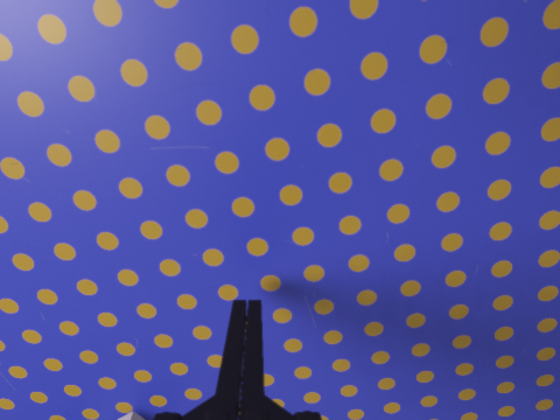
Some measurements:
Query: am i right that the point at column 359, row 376 is further from camera than the point at column 233, row 71
Reply YES or NO.
Result: YES.
Query: am i right that the point at column 492, row 84 is further from camera than the point at column 50, row 382
Reply YES or NO.
Result: NO.
Query: am i right that the point at column 443, row 202 is further from camera than the point at column 530, row 6
Reply YES or NO.
Result: YES.
Query: Say the depth of the point at column 357, row 131. (Unit: inches) Roughly is fine. Number only.
Result: 6
Query: How far from the point at column 492, row 84 is the point at column 233, row 71 in inches? Roughly is fine. Number only.
Result: 4
